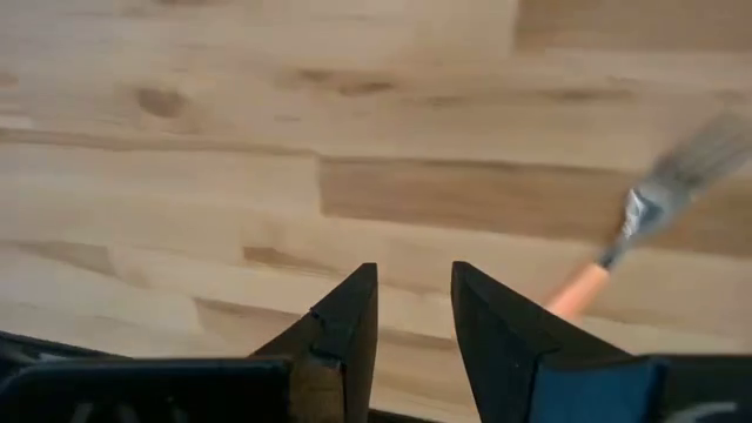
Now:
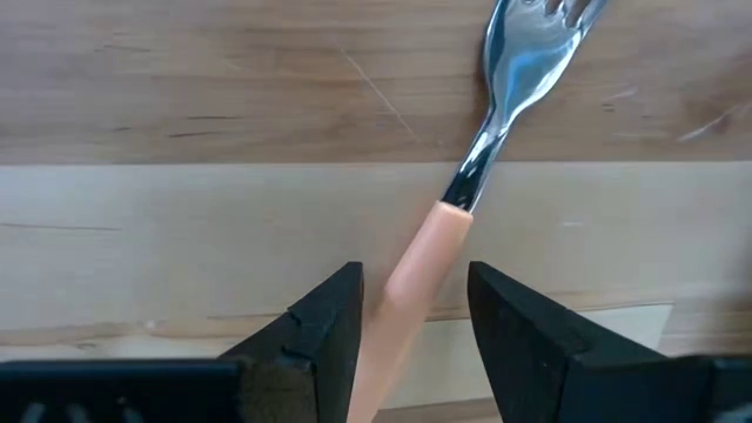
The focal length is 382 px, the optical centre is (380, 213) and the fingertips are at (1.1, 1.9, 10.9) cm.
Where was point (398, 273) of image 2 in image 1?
[564, 294]
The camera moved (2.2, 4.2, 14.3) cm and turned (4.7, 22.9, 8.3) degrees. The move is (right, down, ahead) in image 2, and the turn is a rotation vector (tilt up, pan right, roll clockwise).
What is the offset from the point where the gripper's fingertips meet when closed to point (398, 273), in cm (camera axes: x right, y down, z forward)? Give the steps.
Same point in image 1: (564, 294)
Lens distortion: small
With the camera's turn undone = (564, 294) rotated by (-4.7, -22.9, -8.3) degrees = (412, 303)
Shift in y = 303 - 273 = 30 px
Pixels from centre = 303 - 213 = 90 px
Depth = (focal length · move down - pixels from centre · move ahead) / shift = (382 · 4.2 - 90 · 14.3) / 30 = (1604.4 - 1287) / 30 = 317.4 / 30 = 10.6 cm
Right of the camera = (x - centre x) · depth / focal length = (398 - 380) · 10.6 / 382 = 0.5 cm
Down from the camera = (y - centre y) · depth / focal length = (273 - 213) · 10.6 / 382 = 1.7 cm
Offset = (right, down, depth) - fingertips = (0.5, 1.7, 10.6) - (1.1, 1.9, 10.9) = (-0.6, -0.2, -0.3) cm
Between the fingers? yes
